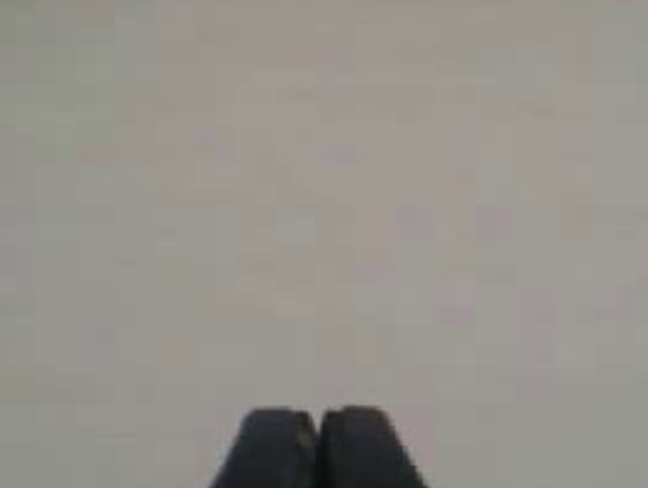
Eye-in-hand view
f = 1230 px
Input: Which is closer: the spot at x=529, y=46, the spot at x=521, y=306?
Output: The nearer one is the spot at x=521, y=306.
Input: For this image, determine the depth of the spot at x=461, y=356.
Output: Depth: 419 mm.
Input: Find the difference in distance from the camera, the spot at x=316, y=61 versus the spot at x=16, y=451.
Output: It's 198 mm deeper.
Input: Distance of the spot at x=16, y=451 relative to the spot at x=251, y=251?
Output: Best guess: 121 mm.
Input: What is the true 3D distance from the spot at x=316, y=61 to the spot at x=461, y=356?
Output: 215 mm or so.
